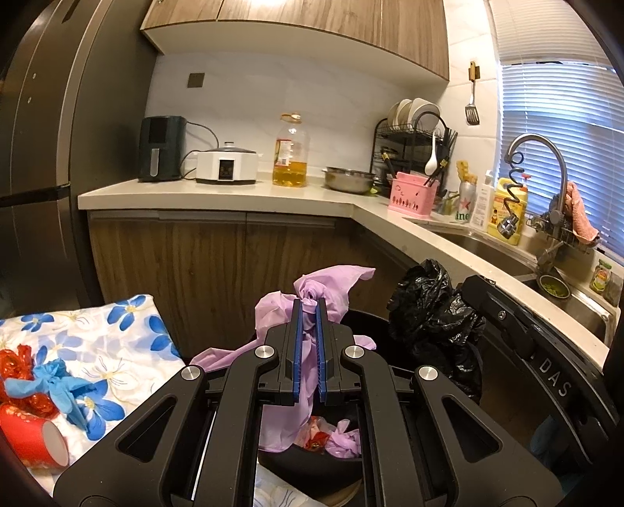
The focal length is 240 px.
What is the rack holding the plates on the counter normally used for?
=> It is normally used for holding dishes while they drain and dry.
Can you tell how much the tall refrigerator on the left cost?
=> No, I can't tell its price from the photo.
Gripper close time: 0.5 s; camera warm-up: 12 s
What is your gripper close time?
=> My gripper close time is 0.5 s.
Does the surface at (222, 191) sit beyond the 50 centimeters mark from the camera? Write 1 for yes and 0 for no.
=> 1
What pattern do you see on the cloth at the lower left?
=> It has a floral pattern with blue flowers on a white background.
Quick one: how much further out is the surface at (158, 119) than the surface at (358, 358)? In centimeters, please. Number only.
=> 69
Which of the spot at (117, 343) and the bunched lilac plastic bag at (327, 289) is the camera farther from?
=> spot at (117, 343)
